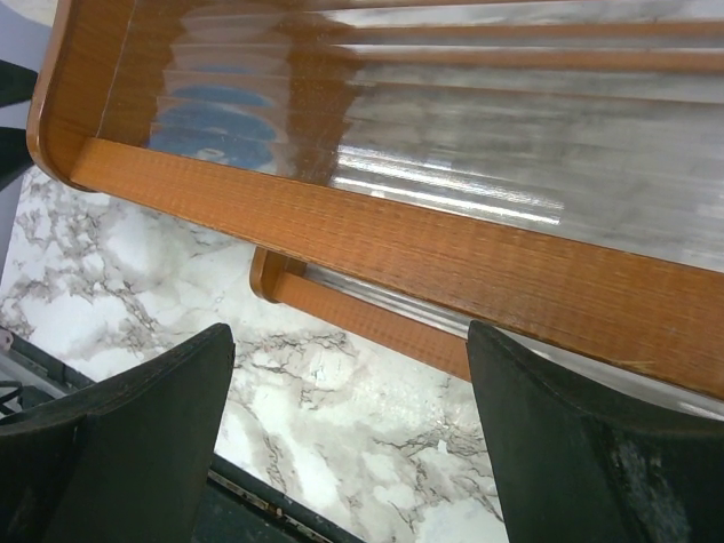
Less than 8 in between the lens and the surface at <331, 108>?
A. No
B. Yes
A
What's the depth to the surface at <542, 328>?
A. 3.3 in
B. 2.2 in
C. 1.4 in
A
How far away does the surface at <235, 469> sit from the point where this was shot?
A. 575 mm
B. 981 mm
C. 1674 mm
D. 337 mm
D
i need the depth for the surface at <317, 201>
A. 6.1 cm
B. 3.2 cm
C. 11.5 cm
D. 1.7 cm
C
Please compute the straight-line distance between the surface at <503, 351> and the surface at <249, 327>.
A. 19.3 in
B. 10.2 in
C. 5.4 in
B
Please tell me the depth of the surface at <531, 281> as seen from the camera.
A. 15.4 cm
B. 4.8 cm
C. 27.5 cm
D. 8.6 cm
D
